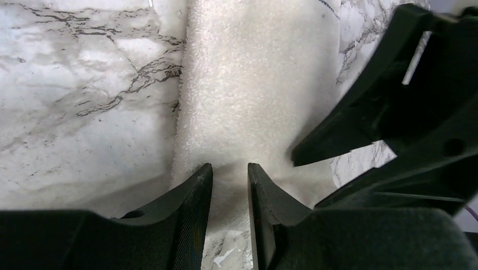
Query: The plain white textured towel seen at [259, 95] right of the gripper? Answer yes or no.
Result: Yes
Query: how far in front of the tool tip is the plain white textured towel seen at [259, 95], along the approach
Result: About 4.8 cm.
